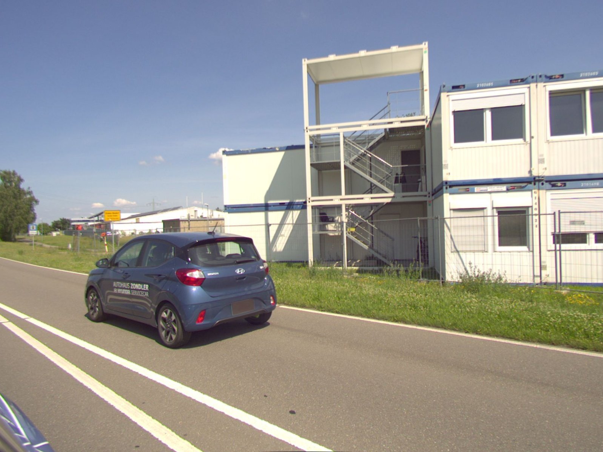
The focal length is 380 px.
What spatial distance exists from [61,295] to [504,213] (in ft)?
36.9

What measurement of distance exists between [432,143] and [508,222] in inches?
160

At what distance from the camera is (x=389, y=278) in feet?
31.3

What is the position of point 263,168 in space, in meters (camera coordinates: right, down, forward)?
(-1.85, -2.73, 18.37)

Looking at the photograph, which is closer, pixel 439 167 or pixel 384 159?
pixel 439 167

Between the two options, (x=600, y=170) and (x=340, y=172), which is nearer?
(x=600, y=170)

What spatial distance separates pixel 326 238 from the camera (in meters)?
17.6

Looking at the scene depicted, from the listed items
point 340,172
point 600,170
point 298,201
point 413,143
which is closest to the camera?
point 600,170

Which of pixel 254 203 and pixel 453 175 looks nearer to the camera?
pixel 453 175

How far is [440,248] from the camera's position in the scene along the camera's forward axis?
40.3 feet

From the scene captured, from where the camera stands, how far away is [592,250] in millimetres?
9720

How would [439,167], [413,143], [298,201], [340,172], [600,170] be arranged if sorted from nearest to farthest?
[600,170] < [439,167] < [340,172] < [413,143] < [298,201]

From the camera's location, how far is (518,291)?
7.91 m

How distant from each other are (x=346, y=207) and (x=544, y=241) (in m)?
8.62

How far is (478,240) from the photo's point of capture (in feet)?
34.1

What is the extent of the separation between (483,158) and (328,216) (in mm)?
8302

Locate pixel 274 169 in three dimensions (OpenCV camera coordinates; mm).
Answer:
(-1310, -2658, 18233)

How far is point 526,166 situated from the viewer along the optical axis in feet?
33.1

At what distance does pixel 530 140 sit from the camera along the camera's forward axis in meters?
10.0

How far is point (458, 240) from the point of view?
1053 centimetres

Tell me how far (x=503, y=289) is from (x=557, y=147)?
4.76 m

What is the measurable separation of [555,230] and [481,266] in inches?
84.5

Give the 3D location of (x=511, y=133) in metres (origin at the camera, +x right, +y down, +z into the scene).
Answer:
(6.75, -2.89, 11.95)
